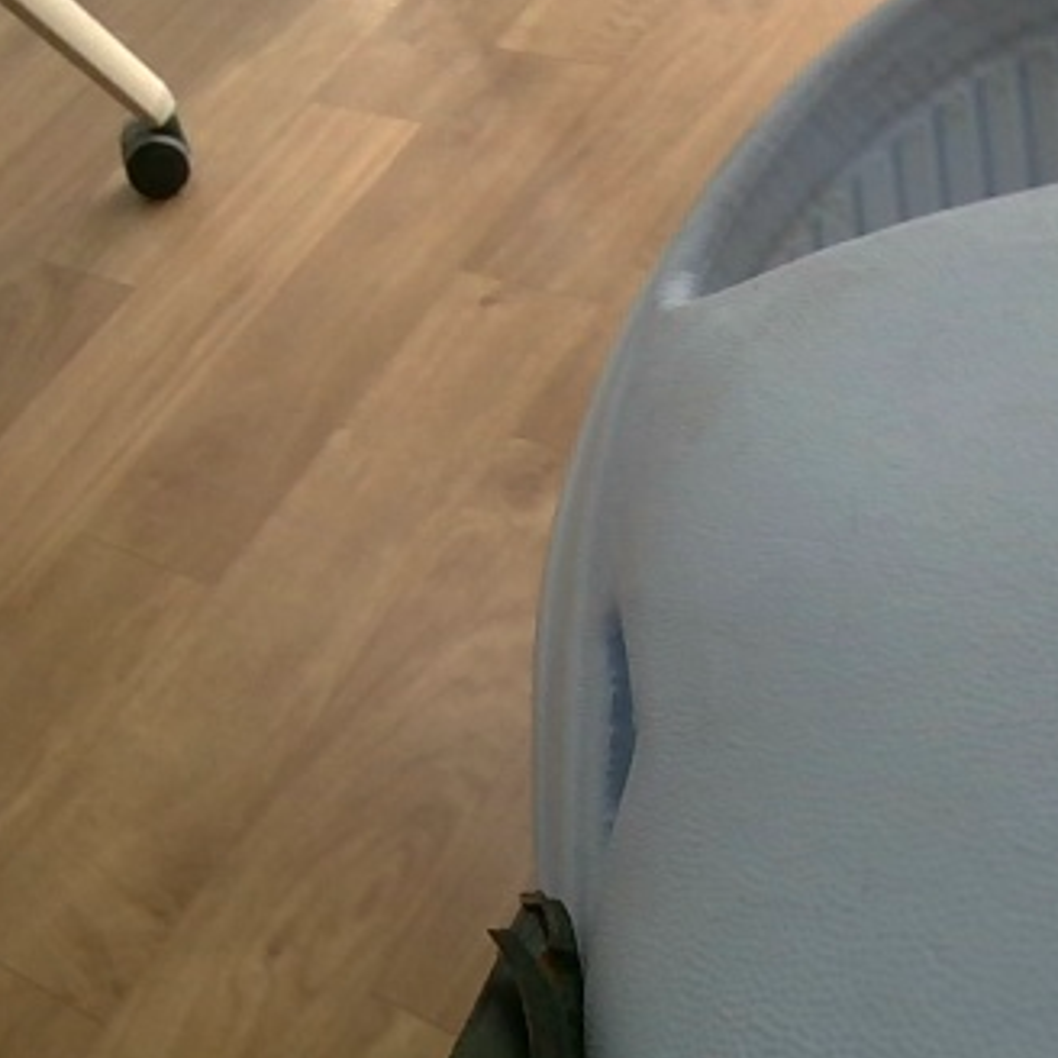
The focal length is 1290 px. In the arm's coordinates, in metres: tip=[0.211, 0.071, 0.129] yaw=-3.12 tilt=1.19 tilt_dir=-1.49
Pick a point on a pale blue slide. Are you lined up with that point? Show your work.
Pale blue slide: at (1056, 675)
Where the gripper would land if lowered straight down: (584, 931)
Gap right in the picture ~ 0.026 m
Gap up in the picture ~ -0.006 m (measured parallel to the ground, though from here the point appears above the landing spot)
Picture right, in the arm's axes = (cos(yaw), sin(yaw)) = (cos(-3.12), sin(-3.12)) = (-1.000, -0.022)
Picture up, in the arm's axes = (-sin(yaw), cos(yaw)) = (0.022, -1.000)
Move = gap right * picture right + gap up * picture up = 0.026 * (-1.000, -0.022) + (-0.006) * (0.022, -1.000) = (-0.026, 0.005) m
Goal = tip + move = (0.211, 0.071) + (-0.026, 0.005) = (0.185, 0.076) m
Distance to move = sqrt((-0.026)**2 + 0.005**2) = 0.026 m
Lined up (within 0.02 m)? 0.026 >= 0.02, so no
